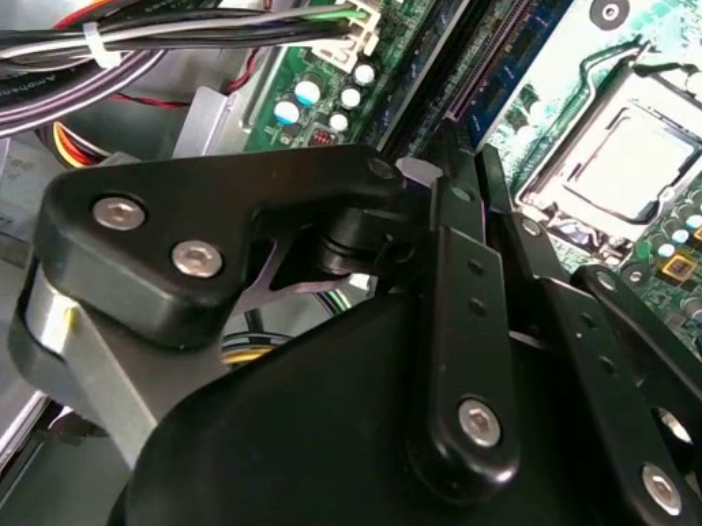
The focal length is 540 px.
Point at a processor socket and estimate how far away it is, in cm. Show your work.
Position in the image: (646, 138)
Endpoints: (564, 239), (683, 90)
Span in the image = sqrt((683 - 564)^2 + (239 - 90)^2) = 191 px
Actual span ≈ 6.5 cm
Depth = focal length * actual span / span in the image = 540 * 6.5 / 191 = 18.4 cm
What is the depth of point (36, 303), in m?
0.076
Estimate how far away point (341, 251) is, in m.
0.113
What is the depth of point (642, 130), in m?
0.178
